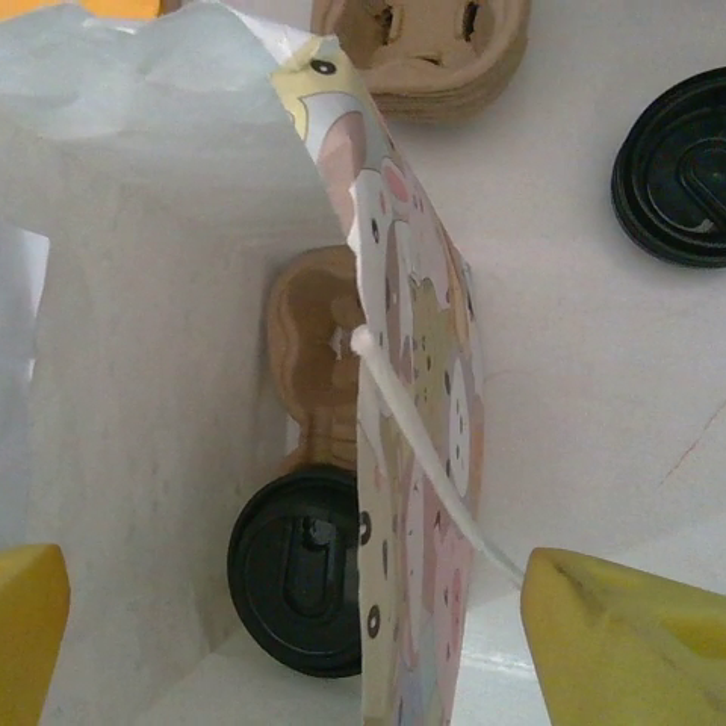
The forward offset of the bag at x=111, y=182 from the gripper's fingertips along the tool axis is 15.3 cm.
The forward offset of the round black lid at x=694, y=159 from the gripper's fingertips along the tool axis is 23.9 cm.
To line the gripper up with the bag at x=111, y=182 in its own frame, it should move 6.7 cm to the left and 3.4 cm up.
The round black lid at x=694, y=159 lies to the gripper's right.
